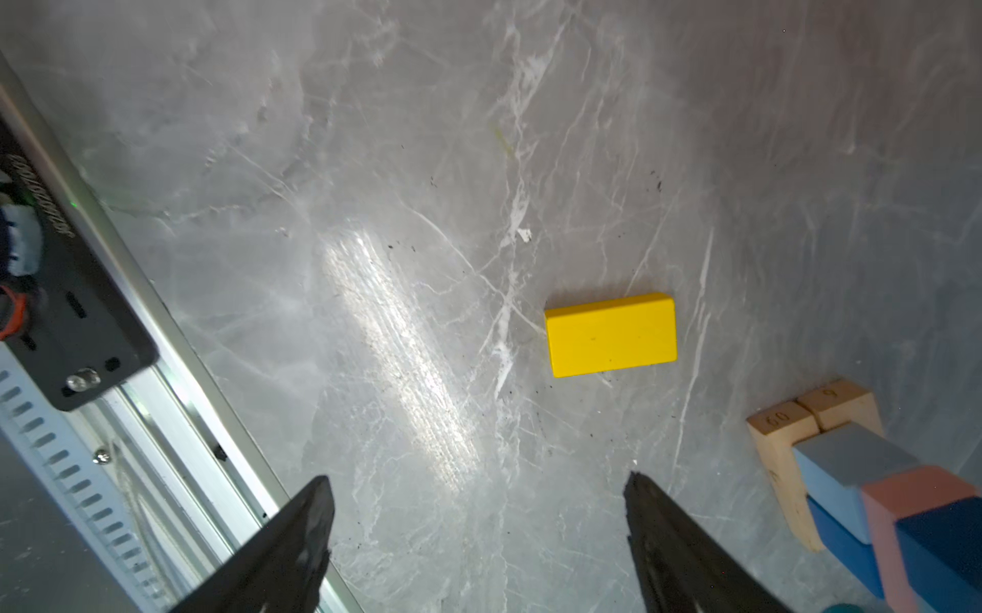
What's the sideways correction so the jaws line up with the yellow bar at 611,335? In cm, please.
right: 7 centimeters

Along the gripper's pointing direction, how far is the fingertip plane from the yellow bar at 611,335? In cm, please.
8 centimeters

